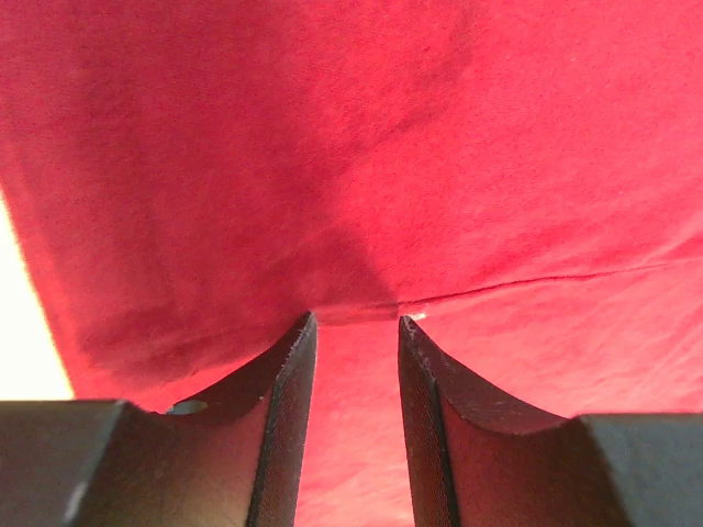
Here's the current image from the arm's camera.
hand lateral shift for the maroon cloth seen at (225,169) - Left by 3.3 centimeters.
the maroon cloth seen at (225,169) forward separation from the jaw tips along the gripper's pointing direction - 1.0 centimeters.
